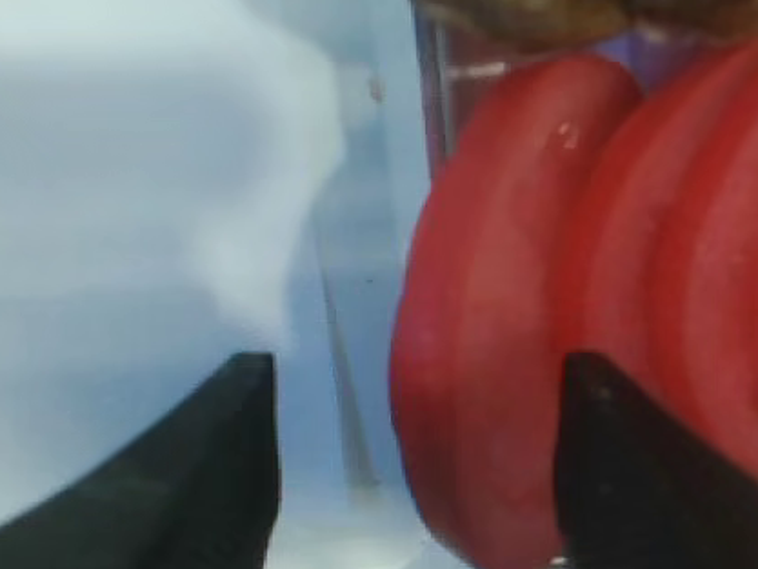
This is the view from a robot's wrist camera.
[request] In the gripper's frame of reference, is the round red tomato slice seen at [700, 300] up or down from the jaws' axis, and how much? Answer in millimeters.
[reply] up 18mm
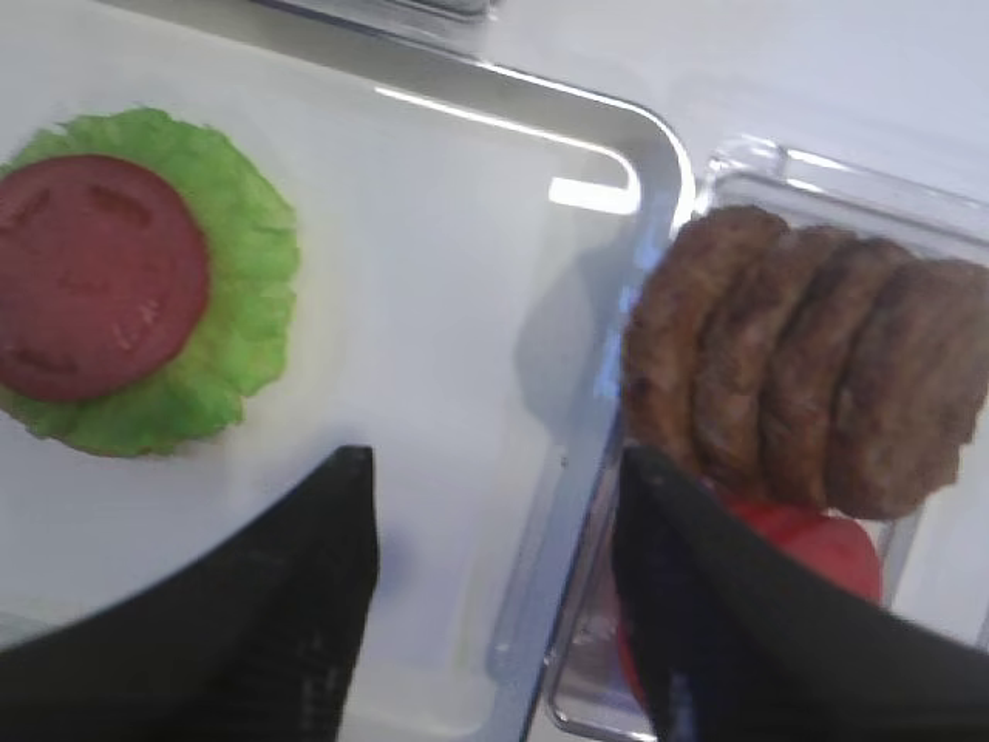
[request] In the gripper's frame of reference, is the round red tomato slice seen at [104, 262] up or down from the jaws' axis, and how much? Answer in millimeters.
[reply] up 11mm
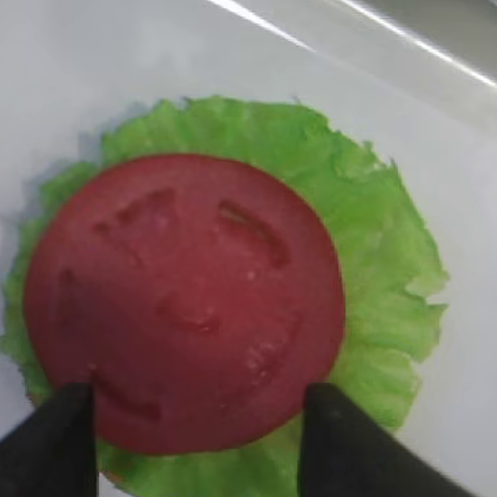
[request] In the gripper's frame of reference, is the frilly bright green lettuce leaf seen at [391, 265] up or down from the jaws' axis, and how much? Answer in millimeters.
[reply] up 15mm
